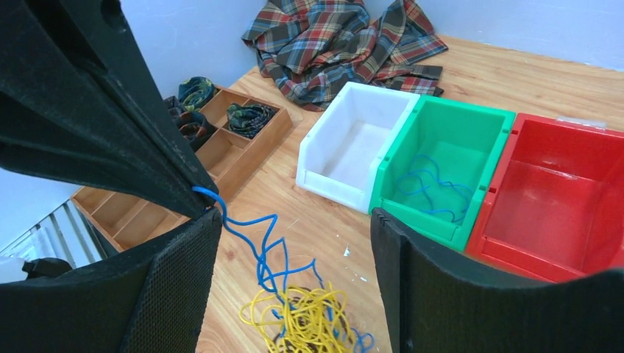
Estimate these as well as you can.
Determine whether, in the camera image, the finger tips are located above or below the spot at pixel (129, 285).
Above
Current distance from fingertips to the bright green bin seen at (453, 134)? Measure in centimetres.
About 38.3 cm
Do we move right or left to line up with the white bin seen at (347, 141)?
Right
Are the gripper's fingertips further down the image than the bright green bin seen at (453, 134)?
Yes
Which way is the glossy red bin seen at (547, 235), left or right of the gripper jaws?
Right
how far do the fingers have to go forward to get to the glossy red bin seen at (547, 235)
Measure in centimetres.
About 10.2 cm
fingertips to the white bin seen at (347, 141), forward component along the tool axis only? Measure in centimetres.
About 30.7 cm
